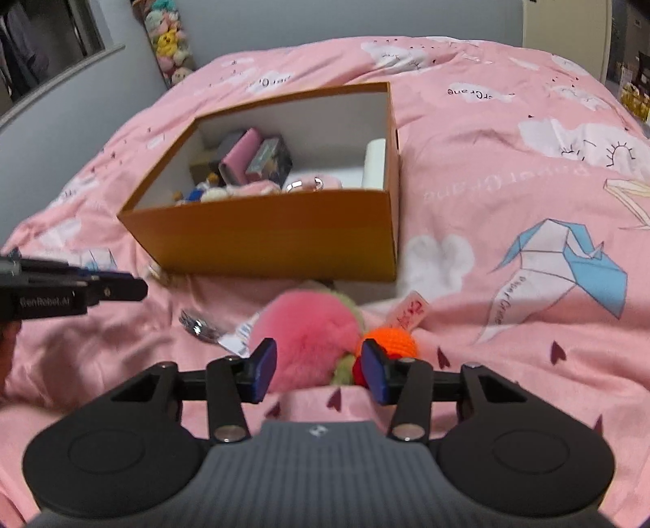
depth from camera for the orange box near [263, 239]
Roughly 27.4 cm.
Do you have the bedspread in sight? (yes/no)
Yes.
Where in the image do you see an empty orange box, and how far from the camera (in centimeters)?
Not in view.
Locate the pink pompom and estimate the distance from the camera (centimeters).
[306, 336], 19.4 cm
